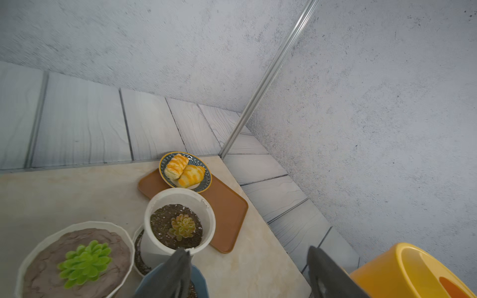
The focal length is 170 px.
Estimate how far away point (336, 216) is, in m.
0.645
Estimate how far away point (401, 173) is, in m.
0.518
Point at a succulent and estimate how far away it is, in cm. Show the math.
Pixel: (87, 262)
Edges: (79, 246), (91, 281)
Span in the image = sqrt((91 - 79)**2 + (281 - 246)**2) = 37 px
True span ~ 5.8 cm
Depth = focal length * true span / span in the image = 170 * 5.8 / 37 = 26.6 cm
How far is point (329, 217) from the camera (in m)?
0.660
